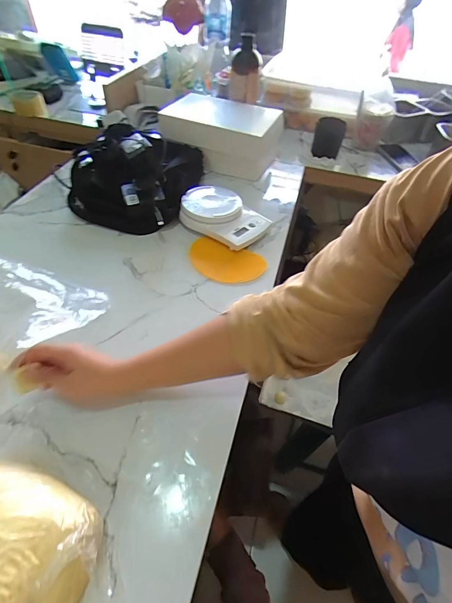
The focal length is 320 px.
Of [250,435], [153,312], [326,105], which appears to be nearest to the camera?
[153,312]

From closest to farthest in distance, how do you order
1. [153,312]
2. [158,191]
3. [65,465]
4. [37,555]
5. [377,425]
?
1. [377,425]
2. [37,555]
3. [65,465]
4. [153,312]
5. [158,191]

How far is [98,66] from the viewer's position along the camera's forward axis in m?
1.073

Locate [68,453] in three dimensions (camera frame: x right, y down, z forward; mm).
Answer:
(-190, 184, 386)

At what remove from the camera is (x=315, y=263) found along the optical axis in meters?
0.337

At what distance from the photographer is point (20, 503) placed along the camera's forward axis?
0.308 m

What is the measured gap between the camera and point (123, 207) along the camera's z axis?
64.3 centimetres

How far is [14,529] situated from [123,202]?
0.550 metres

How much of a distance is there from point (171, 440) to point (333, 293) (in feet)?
0.893

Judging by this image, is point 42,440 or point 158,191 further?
point 158,191

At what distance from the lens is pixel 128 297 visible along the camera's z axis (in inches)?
21.51

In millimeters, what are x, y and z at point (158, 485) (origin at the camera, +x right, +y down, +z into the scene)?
(-79, 215, 373)

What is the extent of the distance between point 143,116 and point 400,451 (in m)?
1.123

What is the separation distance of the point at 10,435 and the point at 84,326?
0.535 ft

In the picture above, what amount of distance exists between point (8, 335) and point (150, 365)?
246mm

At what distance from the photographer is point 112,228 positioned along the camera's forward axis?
0.667 meters

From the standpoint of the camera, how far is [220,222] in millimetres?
652

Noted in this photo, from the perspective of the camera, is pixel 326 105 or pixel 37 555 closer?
pixel 37 555

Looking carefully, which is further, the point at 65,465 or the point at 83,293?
the point at 83,293

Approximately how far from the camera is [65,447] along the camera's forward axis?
389 millimetres

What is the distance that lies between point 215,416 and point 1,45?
1.468 m

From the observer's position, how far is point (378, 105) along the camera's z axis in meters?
0.941

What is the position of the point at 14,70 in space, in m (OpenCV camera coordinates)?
(-0.774, -0.847, 1.173)
